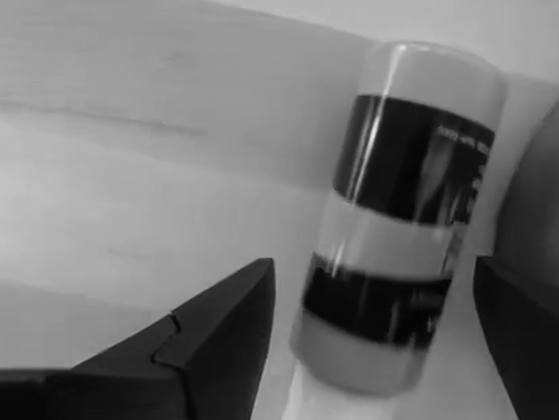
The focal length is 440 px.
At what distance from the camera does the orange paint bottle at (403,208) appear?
Around 8.8 cm.
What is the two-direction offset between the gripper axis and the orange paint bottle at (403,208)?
0.1 cm right and 2.4 cm up, then it's aligned.
